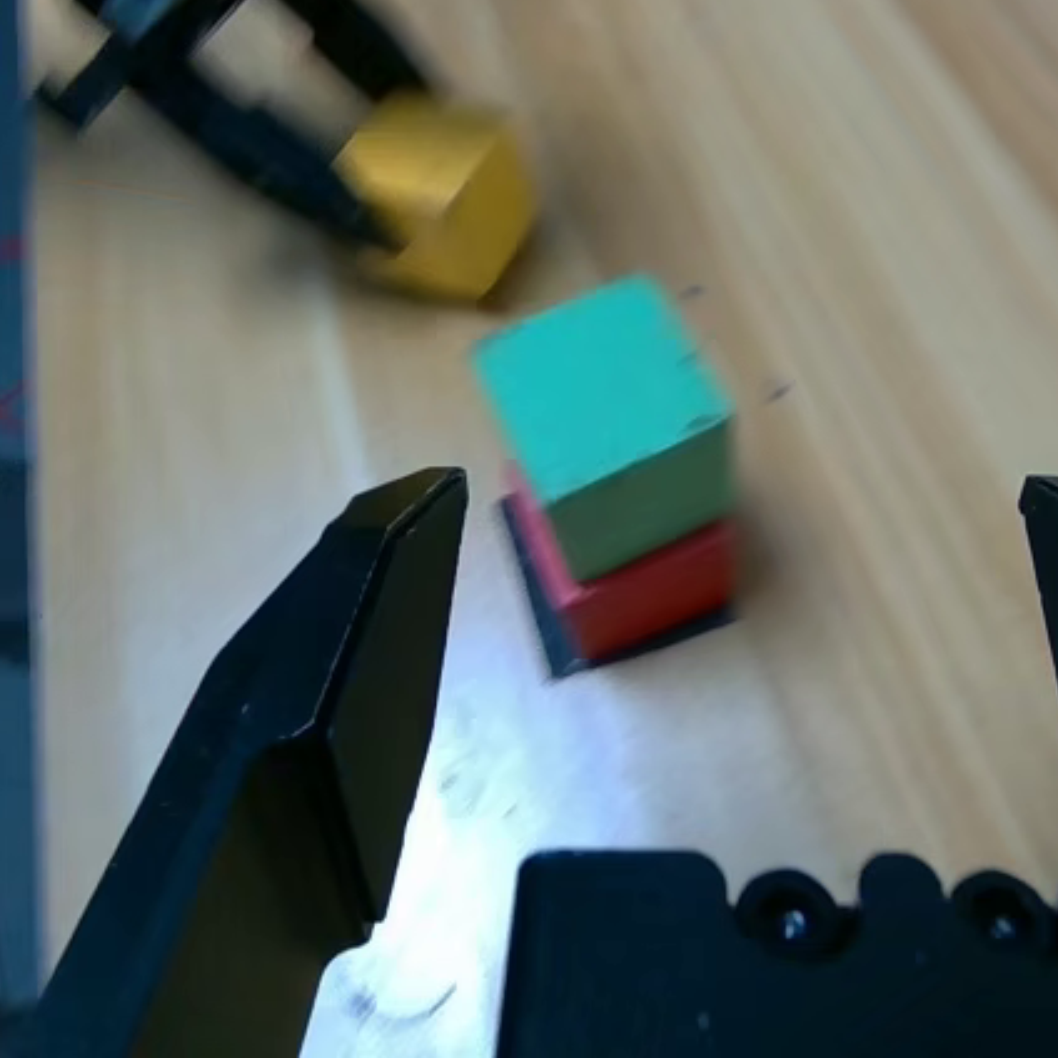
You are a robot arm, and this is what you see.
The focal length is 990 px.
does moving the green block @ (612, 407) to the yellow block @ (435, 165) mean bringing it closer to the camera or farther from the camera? farther
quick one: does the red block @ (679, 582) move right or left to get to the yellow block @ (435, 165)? left
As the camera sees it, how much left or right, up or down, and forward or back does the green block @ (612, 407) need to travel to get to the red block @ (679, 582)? right: 0.014 m, down: 0.039 m, forward: 0.038 m
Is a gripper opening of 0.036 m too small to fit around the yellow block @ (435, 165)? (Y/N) Y
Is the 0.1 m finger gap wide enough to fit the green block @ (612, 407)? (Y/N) Y
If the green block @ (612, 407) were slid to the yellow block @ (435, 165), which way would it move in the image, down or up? up
